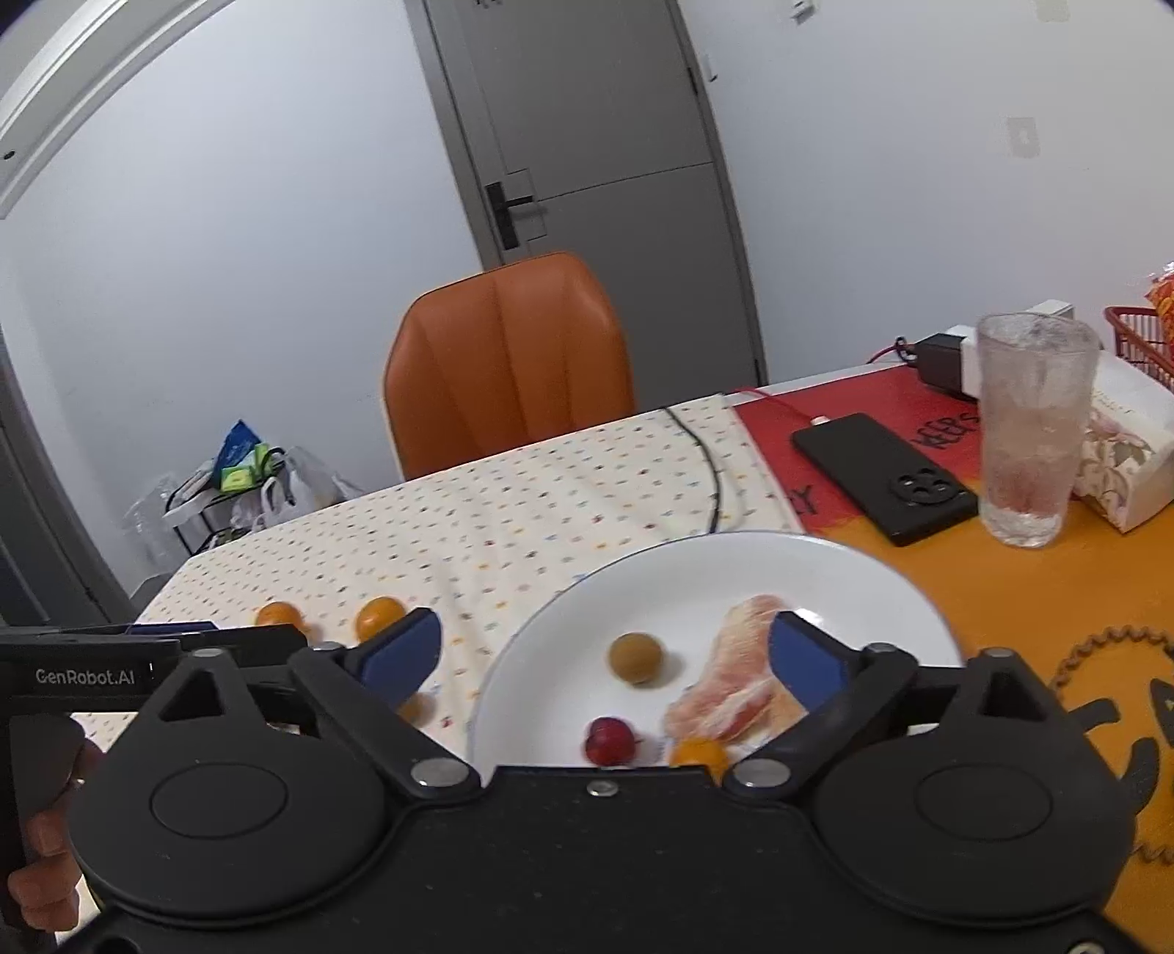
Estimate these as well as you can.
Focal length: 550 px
Given the location of the peeled pomelo segment near <734, 682>, the move that brings the red fruit near <609, 740> there in camera terms is 2.1 inches to the right, 0.8 inches up and 0.5 inches forward.
The black phone is the target; the vertical direction the brown fruit near <635, 658> needs to travel in the image is up.
The side of the image the brown fruit near <635, 658> must move toward to reach the black phone is the right.
